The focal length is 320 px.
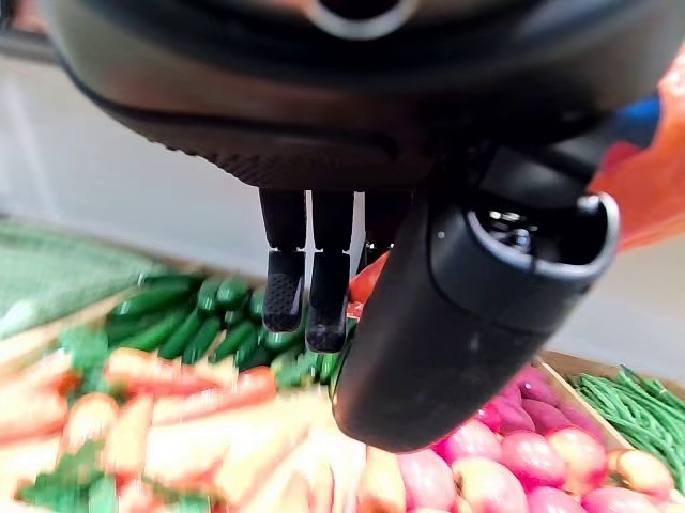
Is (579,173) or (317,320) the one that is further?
(317,320)

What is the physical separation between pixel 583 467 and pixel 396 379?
16.99 inches

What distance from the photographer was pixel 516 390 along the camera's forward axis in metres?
0.512

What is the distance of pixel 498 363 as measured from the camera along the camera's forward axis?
0.212 ft

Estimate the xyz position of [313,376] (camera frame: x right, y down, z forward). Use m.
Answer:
(-0.059, 0.137, 0.416)

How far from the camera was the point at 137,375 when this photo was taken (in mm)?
338

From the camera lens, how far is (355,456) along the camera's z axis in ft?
0.986

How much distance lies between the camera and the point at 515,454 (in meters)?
0.354

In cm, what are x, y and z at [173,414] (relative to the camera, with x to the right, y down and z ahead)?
(-18.3, 14.2, 32.1)

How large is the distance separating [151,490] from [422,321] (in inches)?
11.56

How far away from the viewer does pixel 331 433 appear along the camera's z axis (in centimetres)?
32.8

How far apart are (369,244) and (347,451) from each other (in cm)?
24.2

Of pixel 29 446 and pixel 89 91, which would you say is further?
pixel 29 446

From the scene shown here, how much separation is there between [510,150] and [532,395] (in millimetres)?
578

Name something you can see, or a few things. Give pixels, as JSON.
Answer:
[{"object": "orange carrots", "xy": [162, 410]}]

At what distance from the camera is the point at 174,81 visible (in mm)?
47

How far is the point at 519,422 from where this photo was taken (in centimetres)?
41.4

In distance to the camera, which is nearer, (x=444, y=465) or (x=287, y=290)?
(x=287, y=290)
